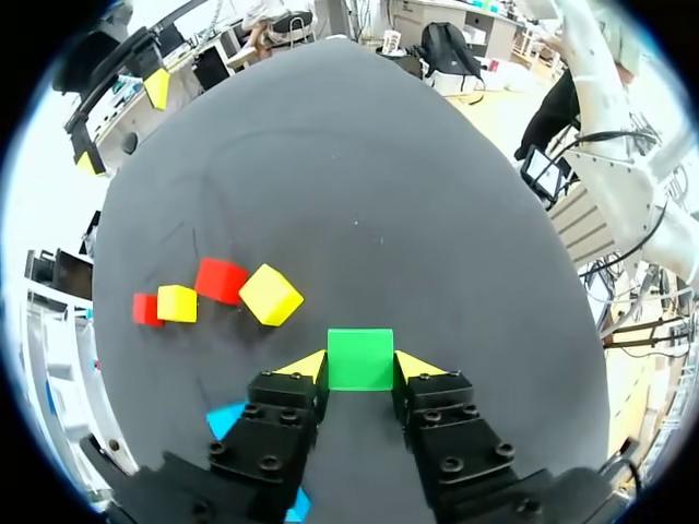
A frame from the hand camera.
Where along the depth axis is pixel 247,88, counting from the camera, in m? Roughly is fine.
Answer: 0.27 m
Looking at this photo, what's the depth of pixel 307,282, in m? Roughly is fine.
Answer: 0.18 m
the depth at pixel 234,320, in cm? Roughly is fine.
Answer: 17 cm
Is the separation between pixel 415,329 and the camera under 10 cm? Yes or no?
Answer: No
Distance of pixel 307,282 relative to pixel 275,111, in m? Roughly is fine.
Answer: 0.24 m
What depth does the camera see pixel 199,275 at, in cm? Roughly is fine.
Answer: 15 cm
